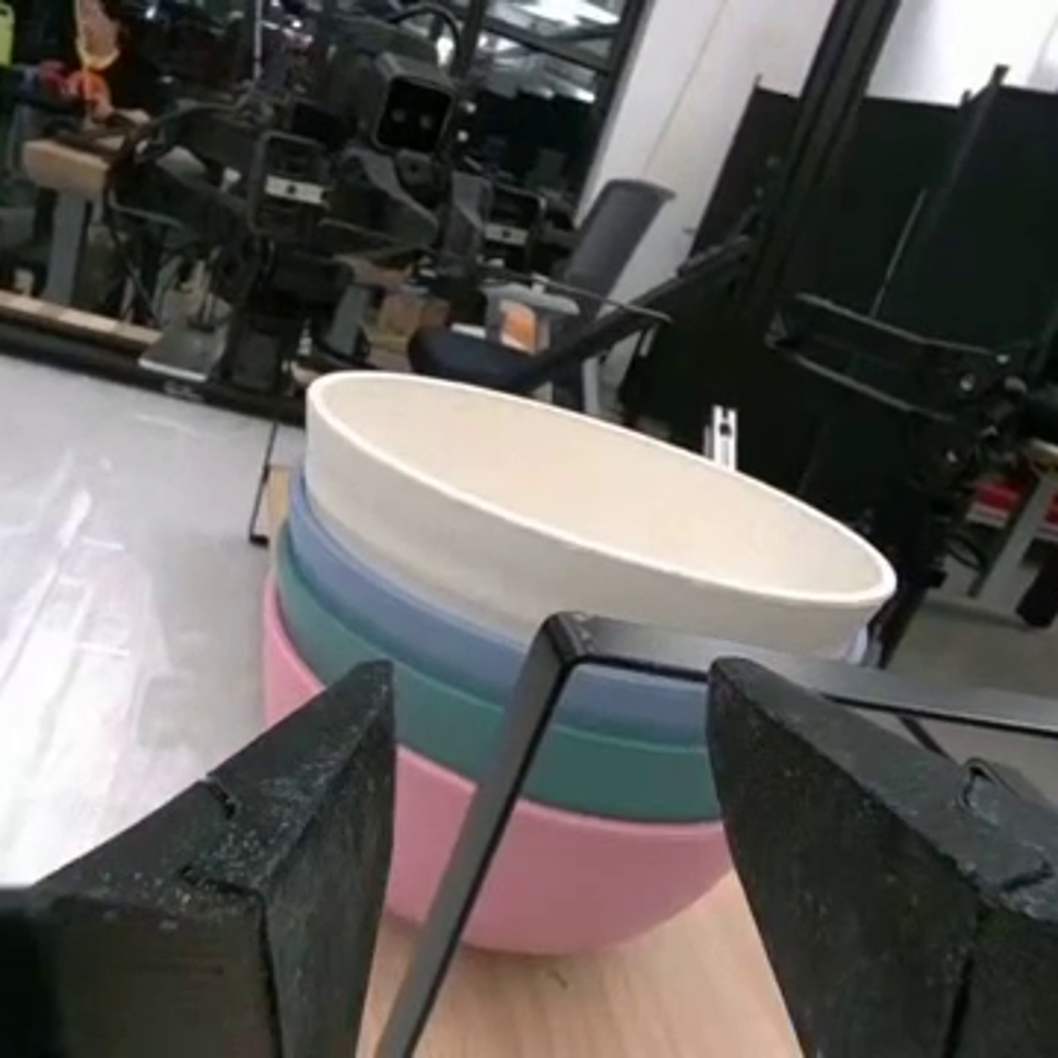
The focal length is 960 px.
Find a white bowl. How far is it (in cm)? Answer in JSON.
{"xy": [436, 445], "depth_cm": 29.9}
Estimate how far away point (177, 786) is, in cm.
32.9
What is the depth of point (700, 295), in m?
0.76
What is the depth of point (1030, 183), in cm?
200.8
